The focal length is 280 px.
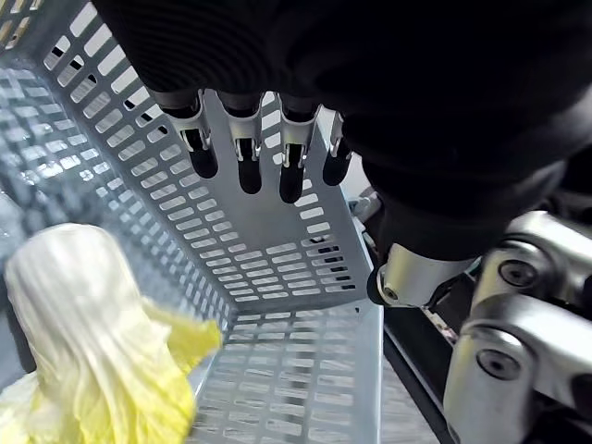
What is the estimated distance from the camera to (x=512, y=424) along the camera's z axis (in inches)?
2.65

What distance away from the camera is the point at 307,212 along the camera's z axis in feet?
0.86

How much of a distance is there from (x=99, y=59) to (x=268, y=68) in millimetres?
240

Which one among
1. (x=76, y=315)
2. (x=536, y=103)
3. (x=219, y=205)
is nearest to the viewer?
(x=536, y=103)

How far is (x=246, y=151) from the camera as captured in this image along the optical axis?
6.65 inches

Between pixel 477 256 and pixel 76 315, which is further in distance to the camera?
pixel 76 315

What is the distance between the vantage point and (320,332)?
302mm

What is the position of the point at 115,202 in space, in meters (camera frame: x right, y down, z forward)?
(-0.178, -0.027, 0.266)

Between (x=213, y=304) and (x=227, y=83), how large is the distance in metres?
0.31

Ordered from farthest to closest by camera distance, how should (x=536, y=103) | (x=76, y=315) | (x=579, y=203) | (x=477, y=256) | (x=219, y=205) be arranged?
(x=219, y=205) > (x=76, y=315) > (x=579, y=203) > (x=477, y=256) > (x=536, y=103)

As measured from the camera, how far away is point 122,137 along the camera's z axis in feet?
0.84

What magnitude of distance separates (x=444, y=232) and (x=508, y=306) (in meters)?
0.02

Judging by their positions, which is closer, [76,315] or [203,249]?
[76,315]

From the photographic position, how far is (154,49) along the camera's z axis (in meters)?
0.07

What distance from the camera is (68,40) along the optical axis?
21.8cm

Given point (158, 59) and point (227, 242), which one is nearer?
point (158, 59)

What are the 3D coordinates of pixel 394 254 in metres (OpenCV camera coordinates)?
(0.029, 0.008, 0.090)

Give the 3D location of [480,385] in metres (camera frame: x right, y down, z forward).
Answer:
(0.042, 0.037, 0.067)

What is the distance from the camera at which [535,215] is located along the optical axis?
7.9cm

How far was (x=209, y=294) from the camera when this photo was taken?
344 mm

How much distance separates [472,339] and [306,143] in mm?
130

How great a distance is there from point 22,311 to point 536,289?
0.845 feet

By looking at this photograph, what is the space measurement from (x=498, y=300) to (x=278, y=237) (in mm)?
236
